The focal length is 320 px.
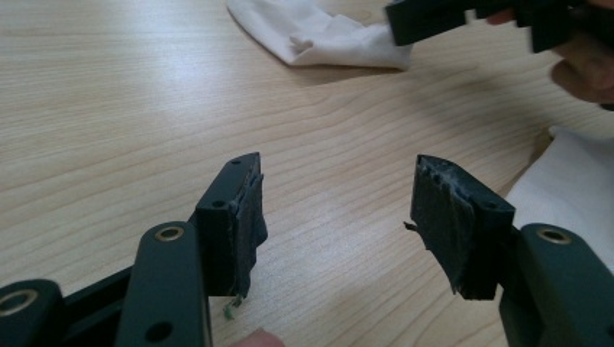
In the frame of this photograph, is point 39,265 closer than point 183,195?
Yes

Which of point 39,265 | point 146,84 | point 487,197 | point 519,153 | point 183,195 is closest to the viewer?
point 487,197

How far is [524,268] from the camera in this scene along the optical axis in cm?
6.2

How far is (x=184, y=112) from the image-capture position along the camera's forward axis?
15.7 centimetres

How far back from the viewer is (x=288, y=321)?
108 millimetres

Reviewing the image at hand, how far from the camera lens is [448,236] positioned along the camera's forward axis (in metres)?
0.08

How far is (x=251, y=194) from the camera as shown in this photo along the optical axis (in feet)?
0.28

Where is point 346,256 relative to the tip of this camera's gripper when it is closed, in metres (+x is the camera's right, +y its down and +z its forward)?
(0.007, 0.026, 0.014)

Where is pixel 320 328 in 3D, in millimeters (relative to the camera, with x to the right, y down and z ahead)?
(5, 54, 109)

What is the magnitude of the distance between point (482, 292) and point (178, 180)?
0.12 metres

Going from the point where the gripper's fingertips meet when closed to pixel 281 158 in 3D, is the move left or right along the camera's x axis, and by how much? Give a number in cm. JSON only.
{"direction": "left", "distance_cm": 2.2}

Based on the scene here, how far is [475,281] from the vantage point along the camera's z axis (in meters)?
0.07

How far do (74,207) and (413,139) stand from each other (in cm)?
16.7

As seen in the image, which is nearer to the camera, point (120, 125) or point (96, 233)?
point (96, 233)

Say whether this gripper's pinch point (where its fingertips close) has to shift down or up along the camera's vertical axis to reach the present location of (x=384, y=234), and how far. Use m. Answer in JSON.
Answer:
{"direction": "down", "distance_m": 0.020}

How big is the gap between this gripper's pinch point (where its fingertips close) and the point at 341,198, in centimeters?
3.3

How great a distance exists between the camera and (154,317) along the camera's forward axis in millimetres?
48

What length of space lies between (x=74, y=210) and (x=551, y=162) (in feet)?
0.81

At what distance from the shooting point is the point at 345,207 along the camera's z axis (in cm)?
14.3

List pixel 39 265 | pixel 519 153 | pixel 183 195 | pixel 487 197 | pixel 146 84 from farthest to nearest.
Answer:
pixel 519 153 > pixel 146 84 > pixel 183 195 > pixel 39 265 > pixel 487 197

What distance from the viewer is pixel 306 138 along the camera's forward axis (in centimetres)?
16.5

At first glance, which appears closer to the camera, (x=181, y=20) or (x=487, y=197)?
(x=487, y=197)

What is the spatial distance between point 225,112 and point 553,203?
18.4cm

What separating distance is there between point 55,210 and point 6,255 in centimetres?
1.9

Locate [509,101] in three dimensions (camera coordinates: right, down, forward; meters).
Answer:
(0.154, -0.055, 0.238)

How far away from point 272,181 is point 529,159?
0.17m

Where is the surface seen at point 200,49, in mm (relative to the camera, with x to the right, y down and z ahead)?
(-65, -76, 191)
